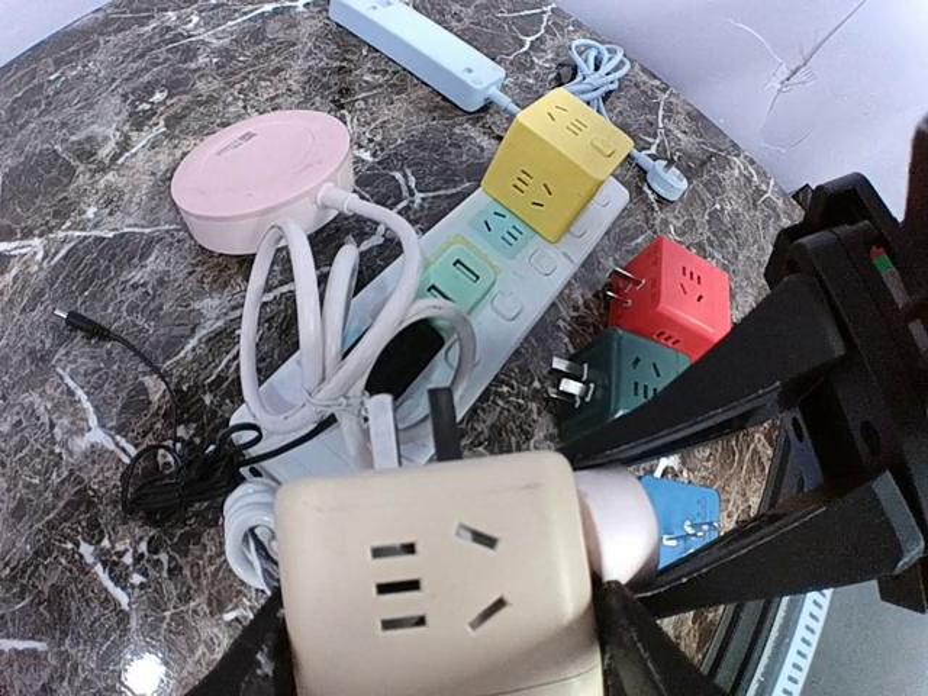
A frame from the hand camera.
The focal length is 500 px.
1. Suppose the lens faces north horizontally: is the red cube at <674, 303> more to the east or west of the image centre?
East.
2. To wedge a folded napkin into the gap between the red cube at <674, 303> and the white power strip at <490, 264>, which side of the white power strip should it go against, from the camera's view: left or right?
Right.
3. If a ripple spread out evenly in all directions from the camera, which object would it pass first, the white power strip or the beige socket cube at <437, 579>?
The beige socket cube.
